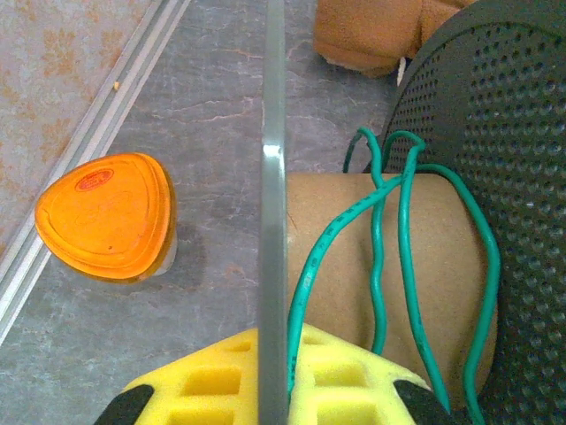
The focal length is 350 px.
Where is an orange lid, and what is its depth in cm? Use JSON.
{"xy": [106, 215], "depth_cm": 23.8}
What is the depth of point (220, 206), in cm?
36.3
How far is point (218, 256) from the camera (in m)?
0.346
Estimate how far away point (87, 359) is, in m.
0.309
